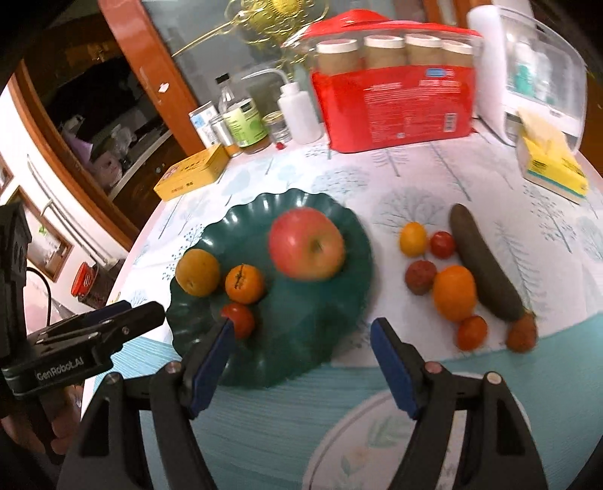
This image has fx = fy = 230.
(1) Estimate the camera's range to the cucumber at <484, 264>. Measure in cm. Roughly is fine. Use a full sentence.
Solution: From the viewpoint of this photo, the cucumber at <484, 264> is 16 cm away.
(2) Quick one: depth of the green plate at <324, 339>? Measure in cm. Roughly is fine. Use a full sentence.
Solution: The range from the camera to the green plate at <324, 339> is 18 cm.
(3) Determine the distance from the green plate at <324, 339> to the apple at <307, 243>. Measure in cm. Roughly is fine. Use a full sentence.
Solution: A straight line from the green plate at <324, 339> to the apple at <307, 243> would be 8 cm long.
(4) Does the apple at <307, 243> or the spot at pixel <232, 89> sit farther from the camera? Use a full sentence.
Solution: When the apple at <307, 243> and the spot at pixel <232, 89> are compared by camera distance, the farther is the spot at pixel <232, 89>.
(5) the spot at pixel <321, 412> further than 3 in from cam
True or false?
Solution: True
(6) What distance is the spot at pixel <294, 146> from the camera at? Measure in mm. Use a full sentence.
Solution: The z-distance from the camera to the spot at pixel <294, 146> is 436 mm.
